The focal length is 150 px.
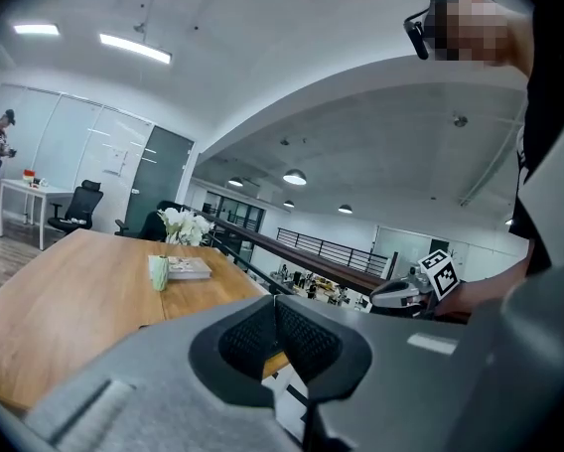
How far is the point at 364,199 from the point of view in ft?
19.513

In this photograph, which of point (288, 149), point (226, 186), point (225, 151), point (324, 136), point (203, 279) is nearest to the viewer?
point (203, 279)

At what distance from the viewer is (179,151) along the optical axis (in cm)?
250.9

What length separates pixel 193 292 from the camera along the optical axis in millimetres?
502

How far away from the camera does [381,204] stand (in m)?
5.498

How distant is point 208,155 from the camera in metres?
2.812

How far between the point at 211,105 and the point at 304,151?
9.327ft

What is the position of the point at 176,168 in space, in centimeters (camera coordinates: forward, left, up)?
(255.0, 216.7, 118.8)

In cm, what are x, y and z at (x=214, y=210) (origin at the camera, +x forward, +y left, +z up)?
(698.1, 332.4, 78.8)

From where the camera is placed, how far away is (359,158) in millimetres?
3798

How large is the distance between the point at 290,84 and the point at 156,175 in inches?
112.71

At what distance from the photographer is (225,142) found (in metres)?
2.131

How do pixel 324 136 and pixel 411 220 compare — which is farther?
pixel 411 220

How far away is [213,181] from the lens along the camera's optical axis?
19.540 feet

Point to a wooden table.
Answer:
[68, 290]

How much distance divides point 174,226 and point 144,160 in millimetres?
3099

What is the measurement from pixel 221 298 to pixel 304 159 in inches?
195.64

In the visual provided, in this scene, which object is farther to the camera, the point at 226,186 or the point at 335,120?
the point at 226,186
